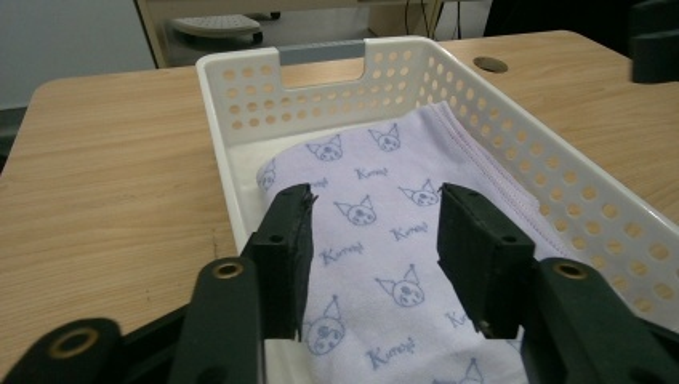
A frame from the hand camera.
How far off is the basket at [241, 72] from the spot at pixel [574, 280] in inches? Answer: 10.8 inches
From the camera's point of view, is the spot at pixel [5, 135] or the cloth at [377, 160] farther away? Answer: The spot at pixel [5, 135]
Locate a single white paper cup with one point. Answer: Not in this picture
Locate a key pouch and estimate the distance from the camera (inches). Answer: Not in frame
